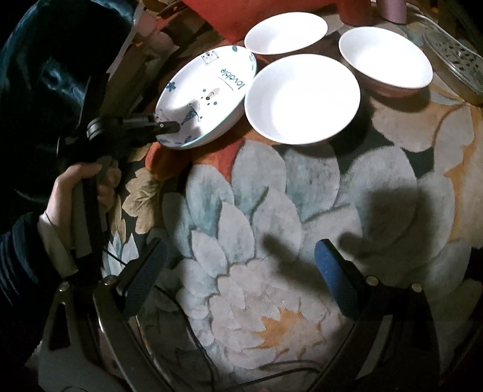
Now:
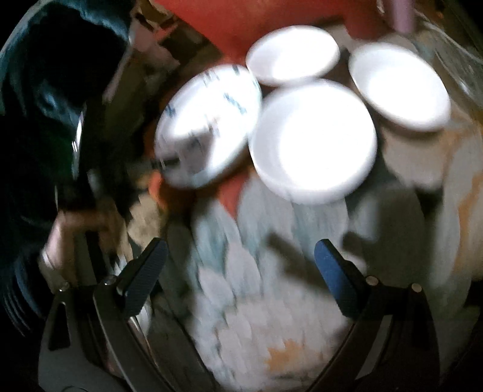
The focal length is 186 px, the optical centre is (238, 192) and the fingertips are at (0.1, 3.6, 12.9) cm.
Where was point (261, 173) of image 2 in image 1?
[254, 126]
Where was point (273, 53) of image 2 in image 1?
[269, 33]
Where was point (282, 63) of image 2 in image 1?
[277, 41]
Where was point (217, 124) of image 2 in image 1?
[215, 96]
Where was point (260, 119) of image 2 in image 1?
[253, 83]
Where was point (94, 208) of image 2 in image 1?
[93, 161]
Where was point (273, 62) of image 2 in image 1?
[270, 42]
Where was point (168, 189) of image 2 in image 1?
[164, 158]
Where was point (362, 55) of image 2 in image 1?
[351, 34]
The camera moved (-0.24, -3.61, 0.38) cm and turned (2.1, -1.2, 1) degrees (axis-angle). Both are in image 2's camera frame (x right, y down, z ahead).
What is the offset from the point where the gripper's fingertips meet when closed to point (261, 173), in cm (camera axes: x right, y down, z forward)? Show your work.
In image 1: (254, 126)
Lens distortion: small
Corrected for the turn = (254, 126) rotated by (-2.1, 1.2, -1) degrees = (257, 133)
Parallax in y = 133 - 173 = -40 px
Pixels from centre = 133 - 192 = -59 px
Depth = (focal length × move down - pixels from centre × move ahead) / parallax = (186 × (-3.61) - (-59) × 0.38) / (-40) = (-671.46 - (-22.42)) / (-40) = -649.04 / (-40) = 16.2 cm
Right of the camera = (x - centre x) × depth / focal length = (261 - 238) × 16.2 / 186 = 2.0 cm
Down from the camera = (y - centre y) × depth / focal length = (173 - 192) × 16.2 / 186 = -1.7 cm
Offset = (right, down, depth) - fingertips = (2.0, -1.7, 16.2) - (0.1, 3.6, 12.9) = (1.9, -5.3, 3.3) cm
Between the fingers? no
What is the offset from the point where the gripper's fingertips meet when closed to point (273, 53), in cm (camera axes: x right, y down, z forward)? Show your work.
In image 1: (269, 33)
Lens distortion: too large to triangulate
Estimated depth ≈ 20.1 cm
Right of the camera ≈ 4.8 cm
Down from the camera ≈ -19.2 cm
Offset = (right, down, depth) - fingertips = (4.8, -19.2, 20.1) - (0.1, 3.6, 12.9) = (4.7, -22.8, 7.2) cm
Between the fingers? no
